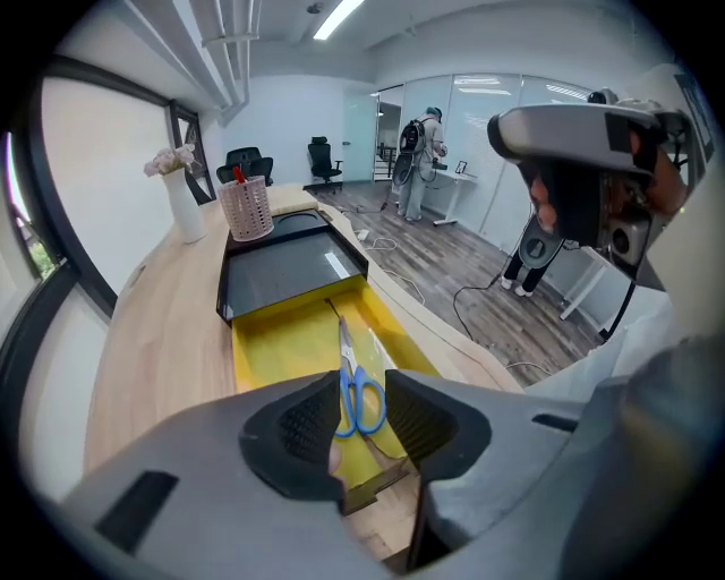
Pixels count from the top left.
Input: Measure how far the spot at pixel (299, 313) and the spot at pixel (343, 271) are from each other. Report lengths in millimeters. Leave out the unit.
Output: 95
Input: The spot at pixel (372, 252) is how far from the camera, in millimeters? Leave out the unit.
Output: 1811
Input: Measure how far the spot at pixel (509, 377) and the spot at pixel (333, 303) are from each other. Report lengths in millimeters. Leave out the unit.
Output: 303
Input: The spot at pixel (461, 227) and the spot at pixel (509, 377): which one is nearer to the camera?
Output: spot at pixel (509, 377)
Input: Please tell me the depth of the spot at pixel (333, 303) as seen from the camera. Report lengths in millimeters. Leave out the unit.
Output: 274
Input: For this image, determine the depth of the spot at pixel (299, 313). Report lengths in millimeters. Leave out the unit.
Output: 255
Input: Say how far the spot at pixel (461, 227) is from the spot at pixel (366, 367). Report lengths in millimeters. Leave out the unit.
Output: 2985
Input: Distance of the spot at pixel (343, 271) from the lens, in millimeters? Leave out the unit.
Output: 246
